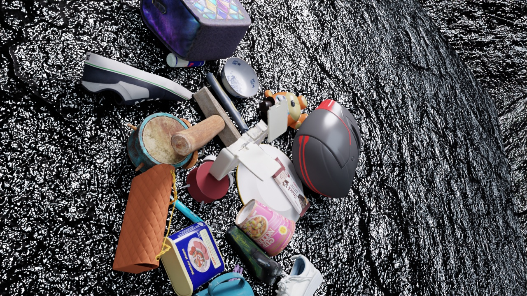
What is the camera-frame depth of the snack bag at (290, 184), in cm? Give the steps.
Opposite edges: (274, 159), (308, 208)
Physical span parallel to the image plane ≈ 15.3 cm
Span in the image = √((308 - 274)² + (208 - 159)²) = 60 px
Focal length ≈ 380 px
Distance from the camera = focal length × physical span / span in the image = 380 × 15.3 / 60 = 96.9 cm
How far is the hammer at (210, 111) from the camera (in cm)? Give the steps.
Opposite edges: (197, 91), (234, 142)
Physical span parallel to the image plane ≈ 12.9 cm
Span in the image = √((234 - 197)² + (142 - 91)²) = 63 px
Distance from the camera = focal length × physical span / span in the image = 380 × 12.9 / 63 = 77.8 cm
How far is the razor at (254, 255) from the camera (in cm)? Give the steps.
Opposite edges: (225, 234), (276, 279)
Physical span parallel to the image plane ≈ 14.8 cm
Span in the image = √((276 - 225)² + (279 - 234)²) = 68 px
Distance from the camera = focal length × physical span / span in the image = 380 × 14.8 / 68 = 82.7 cm
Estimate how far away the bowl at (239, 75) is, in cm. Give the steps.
Opposite edges: (239, 58), (239, 98)
Physical span parallel to the image plane ≈ 10.4 cm
Span in the image = 98 - 58 = 40 px
Distance from the camera = focal length × physical span / span in the image = 380 × 10.4 / 40 = 98.8 cm
